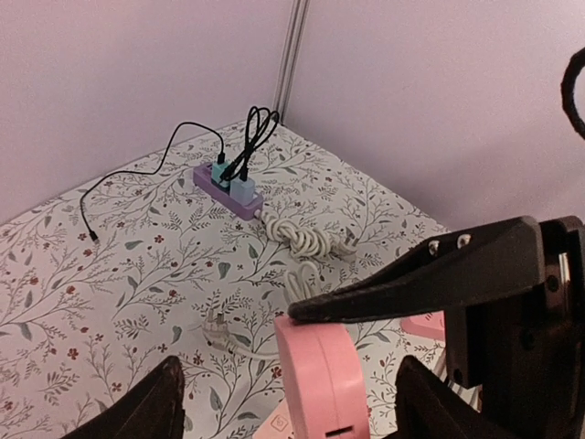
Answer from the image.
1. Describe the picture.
A black gripper is at a pink block-shaped object above a floral-patterned surface, with a purple power strip, black cables and a coiled white cord behind it.
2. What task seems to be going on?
A gripper seems to be picking up or moving a pink block-shaped object.
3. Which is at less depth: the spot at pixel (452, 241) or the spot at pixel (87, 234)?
the spot at pixel (452, 241)
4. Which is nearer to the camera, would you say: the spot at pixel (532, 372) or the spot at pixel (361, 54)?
the spot at pixel (532, 372)
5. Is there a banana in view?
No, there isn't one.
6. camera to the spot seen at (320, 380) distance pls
approx. 68 mm
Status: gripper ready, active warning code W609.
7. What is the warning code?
The warning code is W609.
